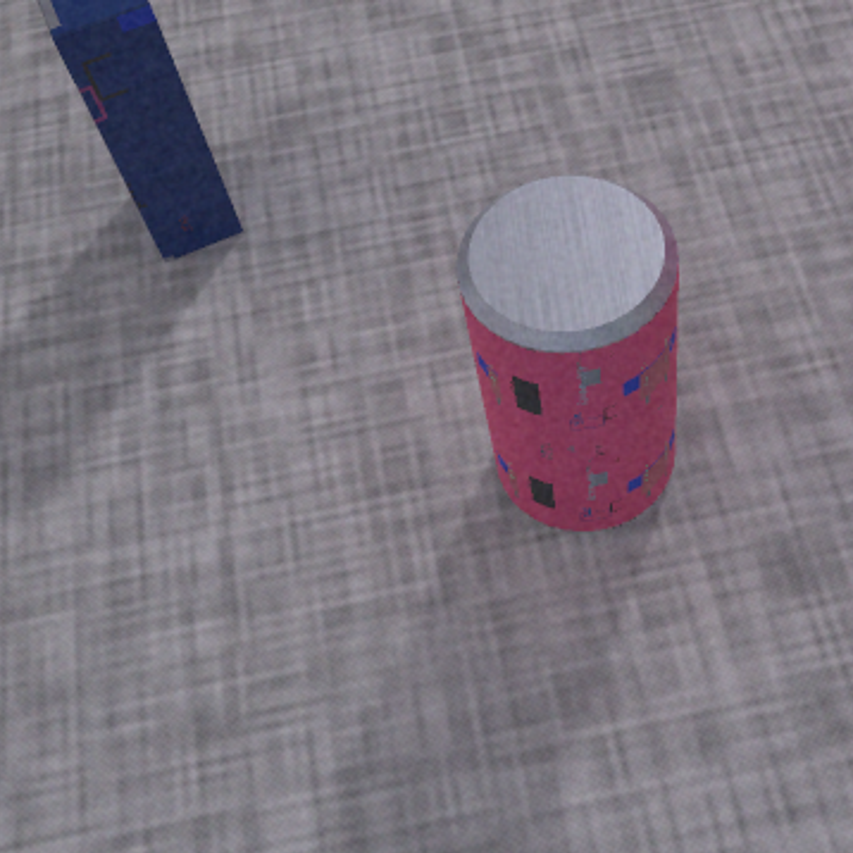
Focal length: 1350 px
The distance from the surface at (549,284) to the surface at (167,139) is 201 millimetres.
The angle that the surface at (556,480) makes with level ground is 90 degrees.
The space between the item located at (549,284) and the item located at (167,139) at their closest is 150 millimetres.
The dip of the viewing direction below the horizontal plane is 57 degrees.
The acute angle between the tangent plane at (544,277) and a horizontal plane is 0 degrees.
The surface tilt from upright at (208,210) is 0 degrees.
